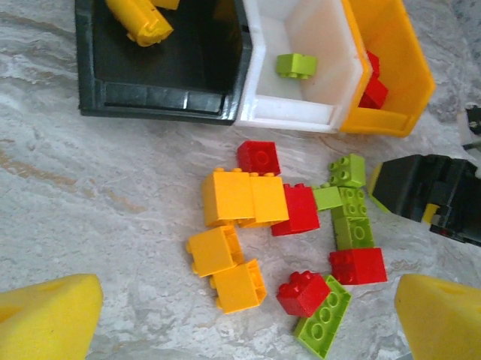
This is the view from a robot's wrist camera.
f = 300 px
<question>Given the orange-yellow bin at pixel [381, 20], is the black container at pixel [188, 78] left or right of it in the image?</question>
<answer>left</answer>
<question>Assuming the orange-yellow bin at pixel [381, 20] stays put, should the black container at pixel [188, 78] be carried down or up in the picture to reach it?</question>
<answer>up</answer>
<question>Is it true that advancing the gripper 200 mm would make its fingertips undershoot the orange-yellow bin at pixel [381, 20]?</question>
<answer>Yes.</answer>
